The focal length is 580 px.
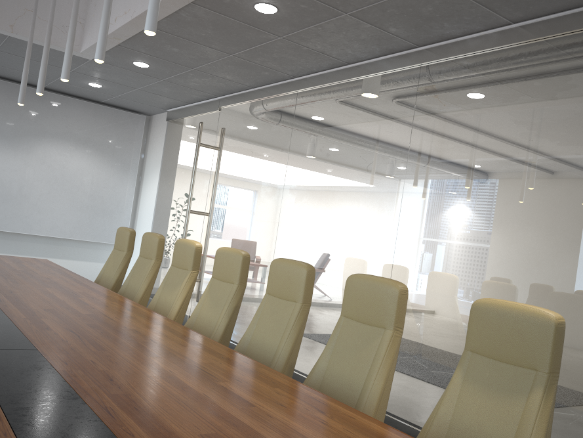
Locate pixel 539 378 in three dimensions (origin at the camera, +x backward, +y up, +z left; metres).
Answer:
(-2.37, -0.65, -1.01)

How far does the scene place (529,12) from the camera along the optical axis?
4469 millimetres

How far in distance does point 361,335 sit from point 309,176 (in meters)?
3.78

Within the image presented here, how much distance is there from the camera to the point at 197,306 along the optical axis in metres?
4.56

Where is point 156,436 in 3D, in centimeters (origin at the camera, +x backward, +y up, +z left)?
(-173, -65, 40)

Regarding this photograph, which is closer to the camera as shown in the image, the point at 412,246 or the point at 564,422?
the point at 564,422

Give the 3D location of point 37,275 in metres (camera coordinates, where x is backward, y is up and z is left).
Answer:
(-5.14, -0.50, 2.25)

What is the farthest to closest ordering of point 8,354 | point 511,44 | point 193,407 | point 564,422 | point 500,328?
point 511,44 > point 564,422 > point 500,328 > point 8,354 > point 193,407

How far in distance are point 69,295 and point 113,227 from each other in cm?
674

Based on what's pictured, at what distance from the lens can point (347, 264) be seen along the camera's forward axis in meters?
5.99

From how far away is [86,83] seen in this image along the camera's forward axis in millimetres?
9214

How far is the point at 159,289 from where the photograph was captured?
5201 mm

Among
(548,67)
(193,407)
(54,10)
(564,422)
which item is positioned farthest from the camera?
(54,10)

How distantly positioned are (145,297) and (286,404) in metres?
3.51

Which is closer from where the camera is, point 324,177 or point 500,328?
point 500,328

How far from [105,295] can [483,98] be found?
3479 millimetres

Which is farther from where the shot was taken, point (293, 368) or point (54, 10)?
point (54, 10)

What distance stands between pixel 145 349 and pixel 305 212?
13.1 ft

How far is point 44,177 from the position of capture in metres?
10.0

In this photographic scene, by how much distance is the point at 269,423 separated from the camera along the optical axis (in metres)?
2.00

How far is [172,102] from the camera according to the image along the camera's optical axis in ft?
31.7

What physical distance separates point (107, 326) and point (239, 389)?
4.04 feet

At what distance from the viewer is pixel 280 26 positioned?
5.51 meters
